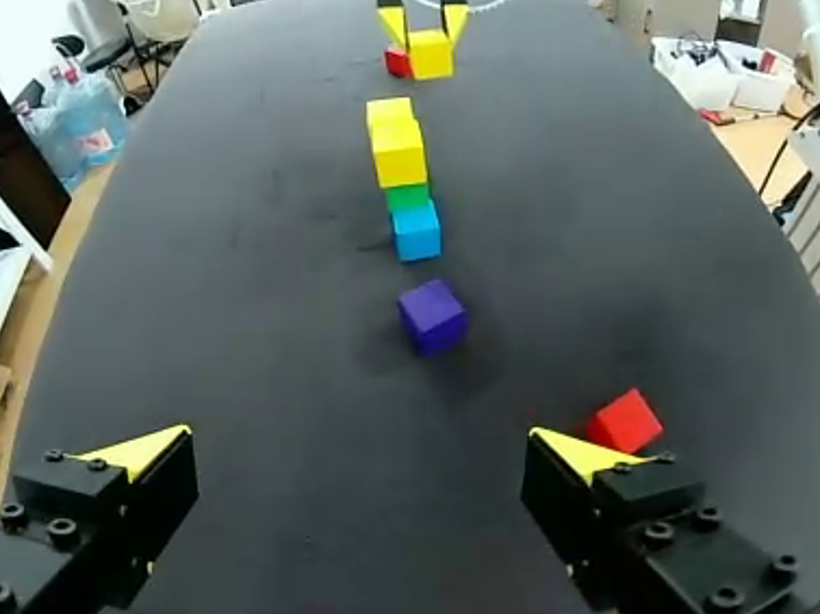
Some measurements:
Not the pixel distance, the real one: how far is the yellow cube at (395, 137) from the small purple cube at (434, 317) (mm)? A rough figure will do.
114 millimetres

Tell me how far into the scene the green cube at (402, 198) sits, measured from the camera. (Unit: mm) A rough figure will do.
310 millimetres

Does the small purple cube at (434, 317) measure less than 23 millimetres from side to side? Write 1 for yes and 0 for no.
0

